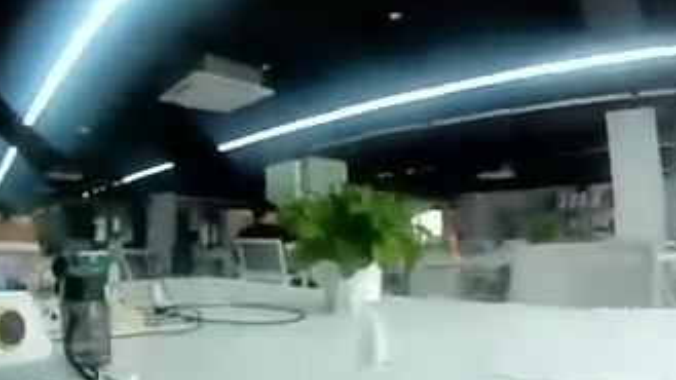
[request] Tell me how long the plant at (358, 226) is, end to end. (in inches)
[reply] 10.6in
